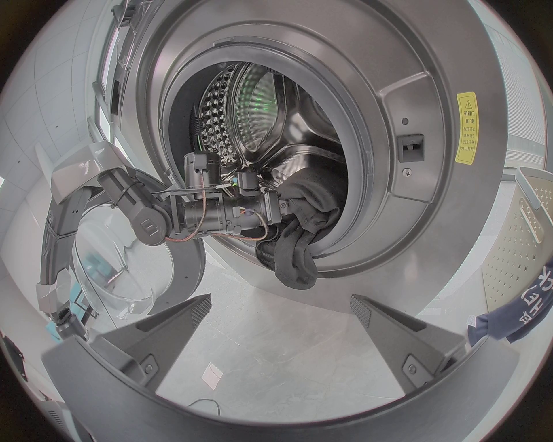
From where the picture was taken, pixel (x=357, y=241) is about 18 centimetres away.
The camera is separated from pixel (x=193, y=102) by 18 centimetres.
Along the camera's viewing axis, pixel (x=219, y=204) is 18 centimetres out.
